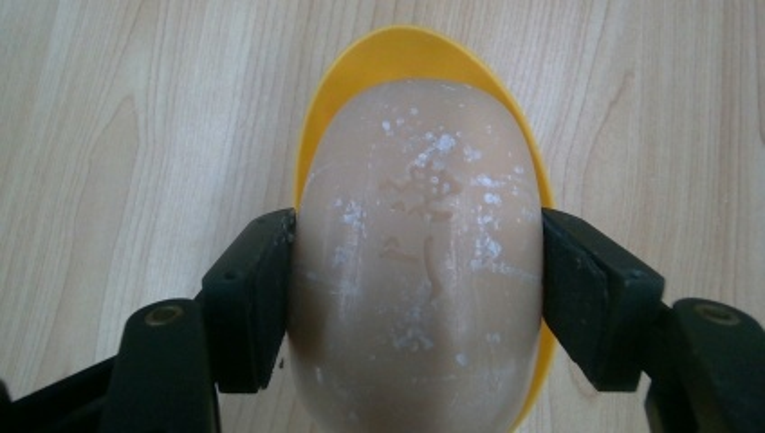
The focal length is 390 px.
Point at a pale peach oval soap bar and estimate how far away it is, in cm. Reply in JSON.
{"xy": [415, 293], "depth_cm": 7.2}
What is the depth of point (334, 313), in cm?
7.5
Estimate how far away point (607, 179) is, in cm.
16.8
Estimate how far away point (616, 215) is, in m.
0.166
